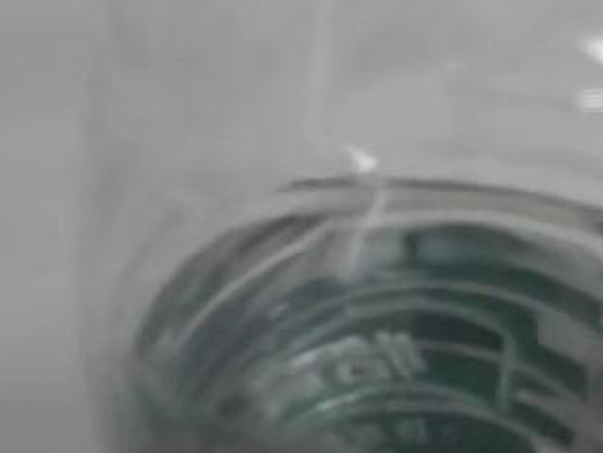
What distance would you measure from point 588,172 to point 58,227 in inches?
5.75

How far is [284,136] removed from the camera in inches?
11.11

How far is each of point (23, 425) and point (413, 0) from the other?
20.0 cm

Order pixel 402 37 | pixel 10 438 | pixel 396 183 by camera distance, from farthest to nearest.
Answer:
pixel 402 37 → pixel 396 183 → pixel 10 438

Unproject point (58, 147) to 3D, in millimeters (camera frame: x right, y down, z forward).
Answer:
(-74, -24, 299)

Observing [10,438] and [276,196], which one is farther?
[276,196]

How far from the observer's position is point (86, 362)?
22.7 centimetres

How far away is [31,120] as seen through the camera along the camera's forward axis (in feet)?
1.025

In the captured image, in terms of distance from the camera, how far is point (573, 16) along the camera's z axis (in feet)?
1.027

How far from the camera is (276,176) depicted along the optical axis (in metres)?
0.267

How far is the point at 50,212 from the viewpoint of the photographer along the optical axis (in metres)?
0.274

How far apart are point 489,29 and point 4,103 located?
163mm

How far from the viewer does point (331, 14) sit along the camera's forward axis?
33.5 centimetres

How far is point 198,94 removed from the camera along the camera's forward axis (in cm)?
30.7

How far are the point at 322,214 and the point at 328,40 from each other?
0.097 meters

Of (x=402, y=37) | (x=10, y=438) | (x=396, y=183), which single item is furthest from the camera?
(x=402, y=37)

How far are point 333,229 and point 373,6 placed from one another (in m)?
0.126

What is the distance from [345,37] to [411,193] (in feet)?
0.309

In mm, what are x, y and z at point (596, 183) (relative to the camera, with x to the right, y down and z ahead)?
(79, -11, 243)

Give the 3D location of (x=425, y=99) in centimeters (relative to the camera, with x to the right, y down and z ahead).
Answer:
(3.8, -3.9, 28.7)

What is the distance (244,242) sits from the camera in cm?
24.3

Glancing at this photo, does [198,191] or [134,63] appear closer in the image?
[198,191]
